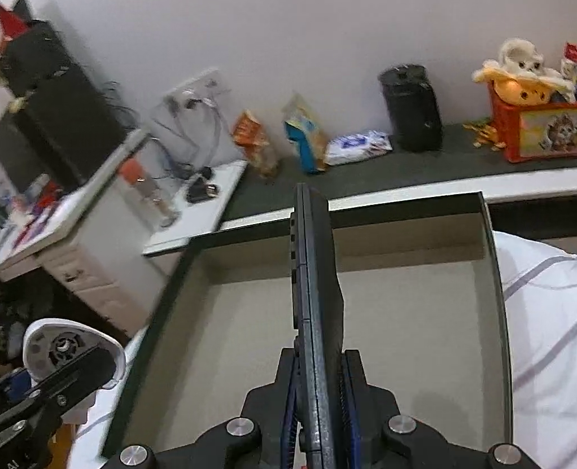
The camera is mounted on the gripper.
* **more distant: the spot at pixel column 48, row 333 or the spot at pixel column 501, row 249:** spot at pixel column 501, row 249
* **the spot at pixel column 81, row 93 camera distance (millimeters):** 975
* **the spot at pixel column 517, row 63 camera distance (millimeters):** 588
* **the spot at pixel column 448, row 307 depth from viewpoint (millimeters):** 233
* **sensor-to-spot at pixel column 152, row 35 distance (millimeters):** 948
* **Distance (the spot at pixel column 546, row 233, the spot at pixel column 48, row 333) (millimeters):** 944
* **the spot at pixel column 501, row 249 to the spot at pixel column 448, row 307 dist (millimeters):** 74
